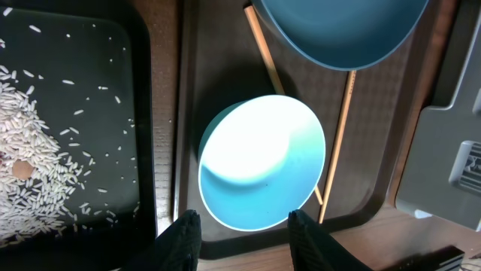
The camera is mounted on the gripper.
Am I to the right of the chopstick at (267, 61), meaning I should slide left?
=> No.
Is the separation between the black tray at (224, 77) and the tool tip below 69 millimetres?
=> No.
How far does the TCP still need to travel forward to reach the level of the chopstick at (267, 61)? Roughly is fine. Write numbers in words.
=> One hundred sixty-two millimetres.
